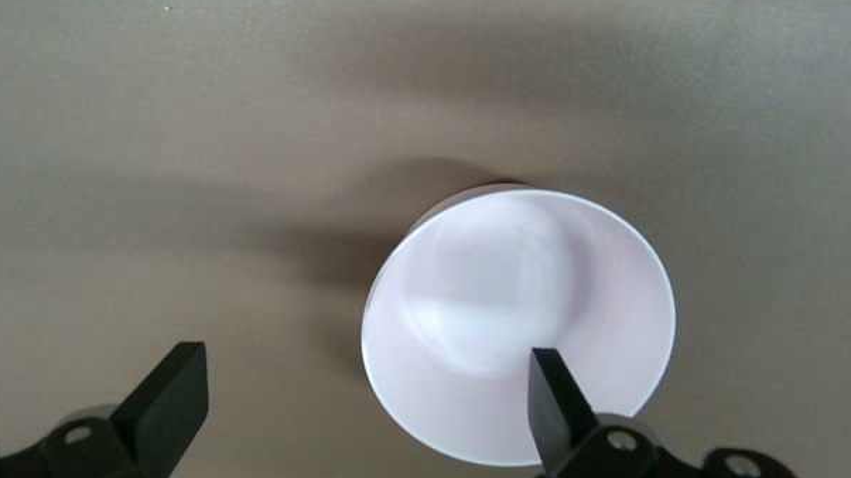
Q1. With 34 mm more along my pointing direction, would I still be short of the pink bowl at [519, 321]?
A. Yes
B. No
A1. A.

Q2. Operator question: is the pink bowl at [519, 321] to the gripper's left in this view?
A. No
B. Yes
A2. A.

